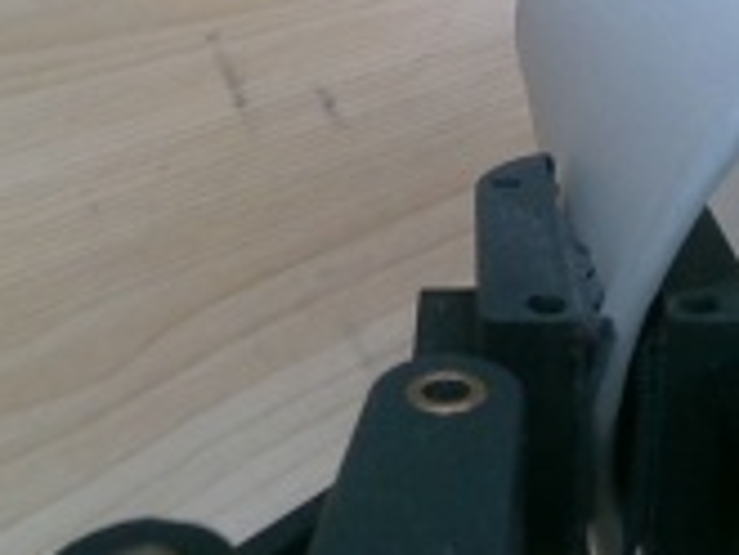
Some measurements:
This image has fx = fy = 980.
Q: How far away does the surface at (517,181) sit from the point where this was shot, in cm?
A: 11.2 cm.
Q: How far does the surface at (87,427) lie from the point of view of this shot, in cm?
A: 21.4 cm.
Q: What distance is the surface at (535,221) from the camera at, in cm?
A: 9.6 cm.
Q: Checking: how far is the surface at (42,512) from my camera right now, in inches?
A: 8.1 in.
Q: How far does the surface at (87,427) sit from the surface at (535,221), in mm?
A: 144 mm.
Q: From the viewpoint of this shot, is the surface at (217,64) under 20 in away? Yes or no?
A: Yes.
